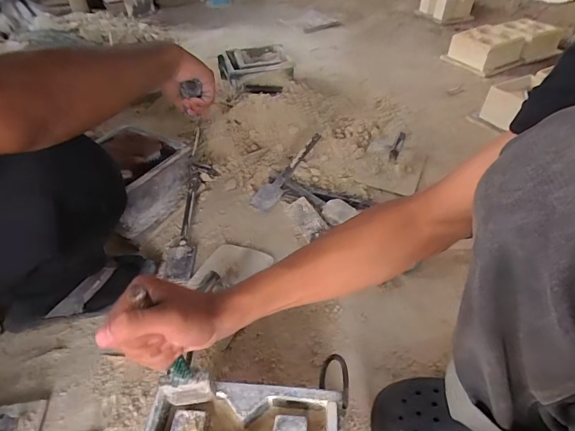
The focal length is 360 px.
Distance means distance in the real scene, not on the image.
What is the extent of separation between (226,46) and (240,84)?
90.5 centimetres

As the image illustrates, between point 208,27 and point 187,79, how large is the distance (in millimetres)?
1544

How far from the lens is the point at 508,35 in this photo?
168.9 centimetres

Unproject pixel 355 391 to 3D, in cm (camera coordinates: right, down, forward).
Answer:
(10.8, 28.1, 57.6)

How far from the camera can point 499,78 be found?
62.46 inches

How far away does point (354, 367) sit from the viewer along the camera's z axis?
601 mm

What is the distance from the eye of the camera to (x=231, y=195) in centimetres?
94.9

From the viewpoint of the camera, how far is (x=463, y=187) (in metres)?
0.341

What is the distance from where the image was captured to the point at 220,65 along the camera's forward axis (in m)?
1.373

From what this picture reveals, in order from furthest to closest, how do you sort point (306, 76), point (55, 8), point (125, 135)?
point (55, 8) → point (306, 76) → point (125, 135)

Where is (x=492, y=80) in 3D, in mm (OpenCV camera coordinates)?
(883, -583, 1560)

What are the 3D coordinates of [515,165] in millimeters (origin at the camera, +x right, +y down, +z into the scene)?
(138, -31, 219)

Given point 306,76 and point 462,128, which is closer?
point 462,128

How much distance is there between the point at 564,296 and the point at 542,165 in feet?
0.247

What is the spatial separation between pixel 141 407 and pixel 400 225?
49.3 centimetres

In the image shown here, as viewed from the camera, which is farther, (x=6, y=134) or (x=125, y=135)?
(x=125, y=135)

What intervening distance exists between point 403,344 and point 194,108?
0.536 meters

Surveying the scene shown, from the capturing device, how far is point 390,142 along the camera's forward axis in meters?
1.135

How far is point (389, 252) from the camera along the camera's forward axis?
15.28 inches

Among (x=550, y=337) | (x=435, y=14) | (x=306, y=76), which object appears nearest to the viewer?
(x=550, y=337)

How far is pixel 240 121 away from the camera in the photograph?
1.116 meters

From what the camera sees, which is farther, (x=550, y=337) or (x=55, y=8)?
(x=55, y=8)

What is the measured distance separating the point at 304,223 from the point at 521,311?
603 mm
